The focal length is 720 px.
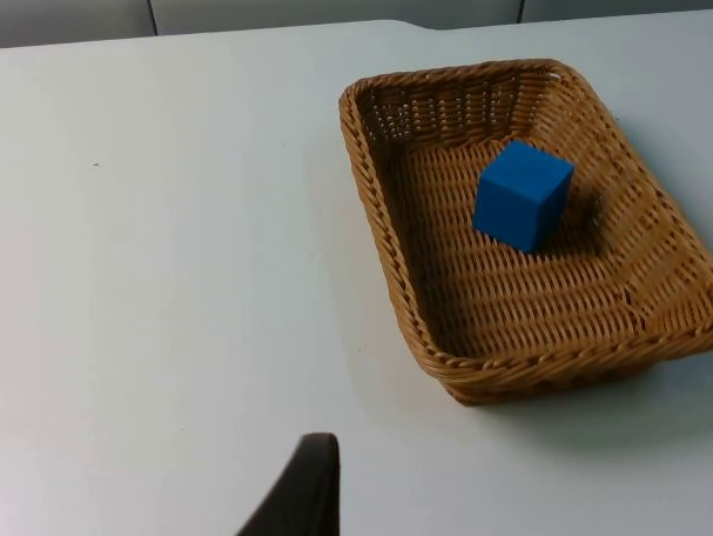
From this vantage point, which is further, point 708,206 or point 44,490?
point 708,206

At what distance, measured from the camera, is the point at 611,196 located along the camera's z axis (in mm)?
521

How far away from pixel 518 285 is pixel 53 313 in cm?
32.6

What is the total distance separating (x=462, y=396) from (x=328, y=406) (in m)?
0.084

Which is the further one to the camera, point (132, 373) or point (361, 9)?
point (361, 9)

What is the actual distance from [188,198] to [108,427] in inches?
8.24

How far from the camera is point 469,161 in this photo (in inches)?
23.52

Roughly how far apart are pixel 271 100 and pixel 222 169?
0.343ft

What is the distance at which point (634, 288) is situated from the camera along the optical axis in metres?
0.493

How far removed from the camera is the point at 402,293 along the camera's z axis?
0.432 metres

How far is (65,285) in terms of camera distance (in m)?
0.527

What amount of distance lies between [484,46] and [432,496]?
0.487 metres

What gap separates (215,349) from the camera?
1.595 ft

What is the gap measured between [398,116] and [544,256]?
170 mm

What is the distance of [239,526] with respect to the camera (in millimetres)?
406

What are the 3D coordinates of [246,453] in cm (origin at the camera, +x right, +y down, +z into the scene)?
(-6.7, 11.2, 43.5)

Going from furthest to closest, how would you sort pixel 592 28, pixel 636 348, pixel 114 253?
pixel 592 28
pixel 114 253
pixel 636 348

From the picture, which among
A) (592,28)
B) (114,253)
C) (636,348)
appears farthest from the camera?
(592,28)

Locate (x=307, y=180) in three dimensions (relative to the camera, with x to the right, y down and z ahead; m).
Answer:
(-0.041, -0.073, 0.600)

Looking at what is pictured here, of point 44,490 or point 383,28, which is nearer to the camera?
point 44,490

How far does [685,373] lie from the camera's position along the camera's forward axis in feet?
1.535

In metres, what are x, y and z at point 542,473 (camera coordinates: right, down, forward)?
(0.109, 0.120, 0.423)

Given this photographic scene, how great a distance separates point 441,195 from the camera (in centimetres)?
57.0
